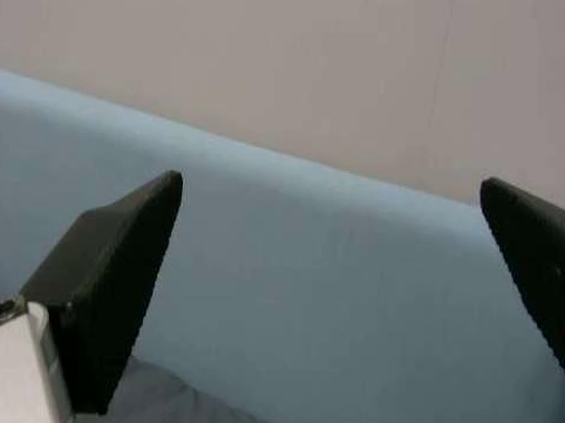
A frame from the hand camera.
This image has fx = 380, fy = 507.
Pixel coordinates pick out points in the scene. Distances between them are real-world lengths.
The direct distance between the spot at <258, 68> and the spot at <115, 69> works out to 35cm.
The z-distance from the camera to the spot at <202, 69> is 83cm.
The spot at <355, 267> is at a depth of 56cm.
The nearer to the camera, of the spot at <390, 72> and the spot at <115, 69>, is the spot at <390, 72>.
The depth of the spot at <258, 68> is 80cm.
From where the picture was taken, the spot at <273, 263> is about 60cm away.
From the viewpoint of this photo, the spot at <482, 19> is 68cm away.
